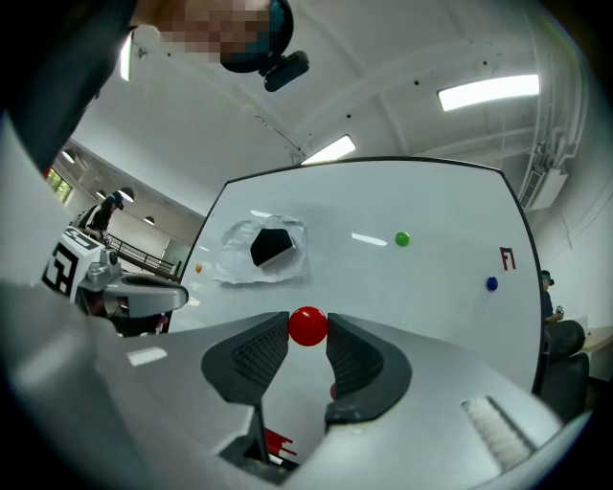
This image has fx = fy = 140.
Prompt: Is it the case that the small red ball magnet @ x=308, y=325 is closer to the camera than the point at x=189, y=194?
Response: Yes.

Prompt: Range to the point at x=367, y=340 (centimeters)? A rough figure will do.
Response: 6 cm.

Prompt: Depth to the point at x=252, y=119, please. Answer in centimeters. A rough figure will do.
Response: 155 cm.

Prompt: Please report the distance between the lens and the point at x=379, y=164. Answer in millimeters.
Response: 397 mm.

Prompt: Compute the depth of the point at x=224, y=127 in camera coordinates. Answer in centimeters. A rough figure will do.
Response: 167 cm.

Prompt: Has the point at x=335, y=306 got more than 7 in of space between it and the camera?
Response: Yes.

